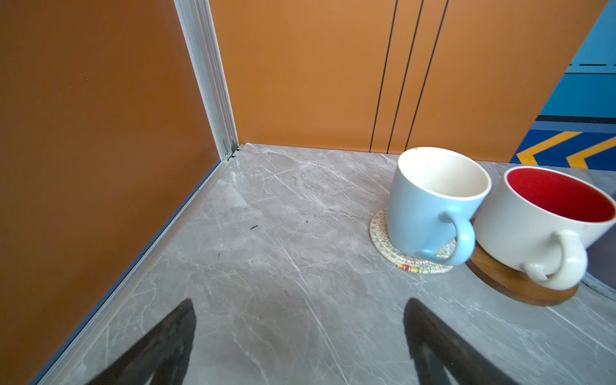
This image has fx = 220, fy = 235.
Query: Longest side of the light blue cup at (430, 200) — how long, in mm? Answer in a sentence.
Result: At full length, the light blue cup at (430, 200) measures close to 116 mm.
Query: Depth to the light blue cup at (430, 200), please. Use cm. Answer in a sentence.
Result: The light blue cup at (430, 200) appears at a camera distance of 20 cm.
